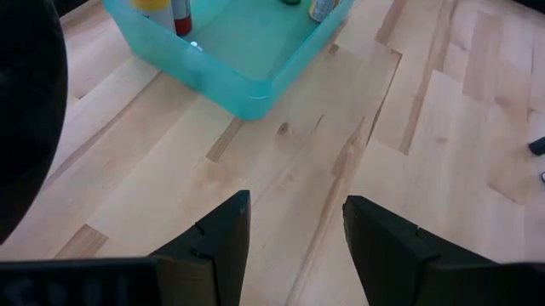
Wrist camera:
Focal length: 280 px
1. Should the gripper go up or down in the onboard camera view so it's aimed squarely at the translucent green tray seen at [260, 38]?
up
2. left or right of the gripper, the translucent green tray?
left
3. Along the gripper's axis, how far is the translucent green tray ahead of the jaws? In cm, please.
26.7 cm
